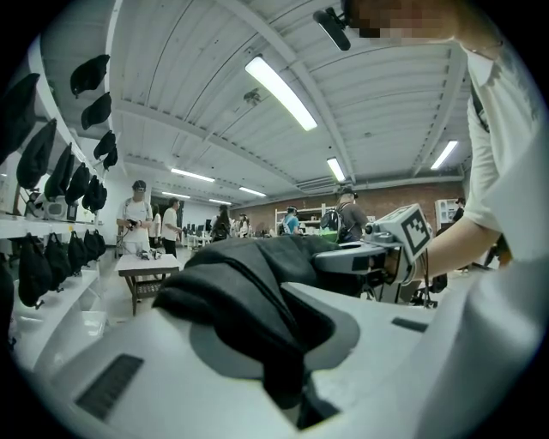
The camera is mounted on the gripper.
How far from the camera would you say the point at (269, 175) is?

The depth is 395.1 cm.

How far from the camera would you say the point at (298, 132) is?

The depth is 212.6 cm.

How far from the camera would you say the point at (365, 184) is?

The depth is 352.9 cm.

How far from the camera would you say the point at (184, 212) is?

The depth is 440.3 cm.

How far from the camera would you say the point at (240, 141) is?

The depth is 241.5 cm.

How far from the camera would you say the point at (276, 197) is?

The depth is 472.4 cm.

